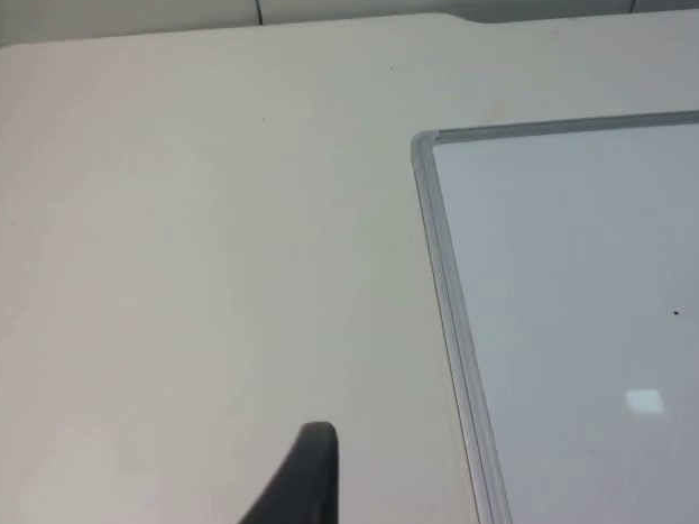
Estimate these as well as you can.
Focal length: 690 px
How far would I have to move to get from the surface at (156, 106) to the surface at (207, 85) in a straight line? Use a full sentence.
The surface at (207, 85) lies at a distance from the surface at (156, 106) of about 5.3 centimetres.
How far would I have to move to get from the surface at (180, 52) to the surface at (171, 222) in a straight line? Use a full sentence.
The surface at (171, 222) lies at a distance from the surface at (180, 52) of about 25.7 centimetres.
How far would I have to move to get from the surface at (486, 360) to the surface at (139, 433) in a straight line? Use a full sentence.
The surface at (139, 433) lies at a distance from the surface at (486, 360) of about 22.4 centimetres.
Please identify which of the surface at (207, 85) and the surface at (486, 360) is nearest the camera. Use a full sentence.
Depth-wise, of the surface at (207, 85) and the surface at (486, 360), the nearer is the surface at (486, 360).
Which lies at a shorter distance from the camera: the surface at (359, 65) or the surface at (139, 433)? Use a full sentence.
Between the surface at (359, 65) and the surface at (139, 433), the one more in the foreground is the surface at (139, 433).
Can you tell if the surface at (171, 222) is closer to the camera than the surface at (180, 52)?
Yes.
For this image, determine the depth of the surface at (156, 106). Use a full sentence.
From where the picture was taken, the surface at (156, 106) is about 65.7 centimetres away.
